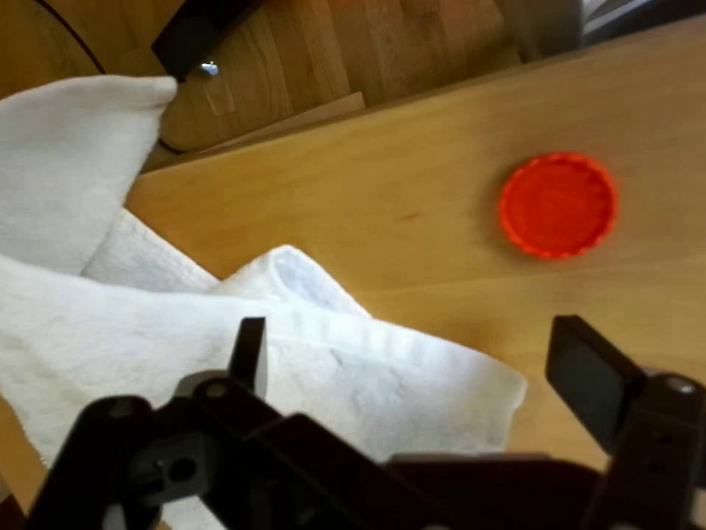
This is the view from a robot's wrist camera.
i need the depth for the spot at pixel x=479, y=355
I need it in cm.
The camera is 18.3 centimeters from the spot at pixel x=479, y=355.
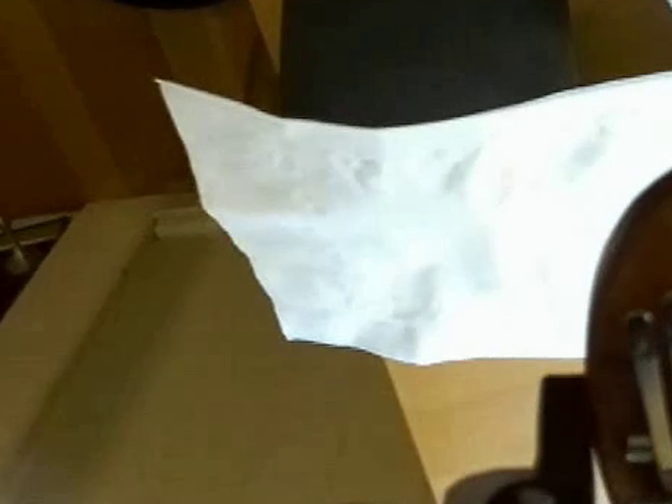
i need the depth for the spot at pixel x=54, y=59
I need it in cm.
The camera is 129.3 centimeters from the spot at pixel x=54, y=59.
